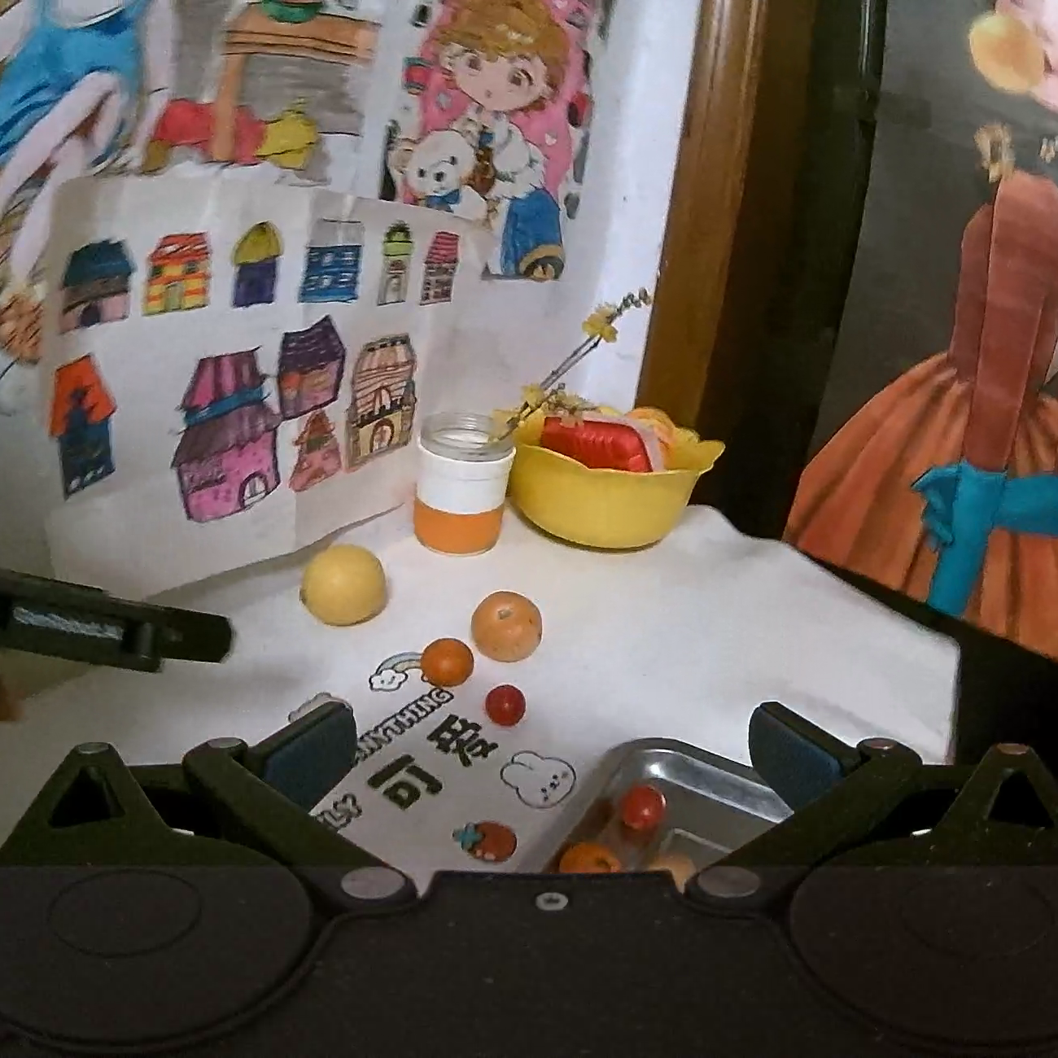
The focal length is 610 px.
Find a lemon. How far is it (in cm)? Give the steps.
Location: (343, 582)
Opposite edges: (343, 544), (343, 626)
Size in pixels = 626 - 544 = 82 px
Physical size ≈ 5.6 cm
Distance = focal length · physical size / size in pixels = 610 · 5.6 / 82 = 41.7 cm
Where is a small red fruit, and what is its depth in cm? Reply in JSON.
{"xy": [506, 703], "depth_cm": 35.2}
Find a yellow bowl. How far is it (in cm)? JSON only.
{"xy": [579, 504], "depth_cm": 52.4}
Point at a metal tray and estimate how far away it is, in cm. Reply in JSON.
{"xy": [719, 802], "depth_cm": 31.9}
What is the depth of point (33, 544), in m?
0.262
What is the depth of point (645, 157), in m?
0.568
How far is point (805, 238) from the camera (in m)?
0.685
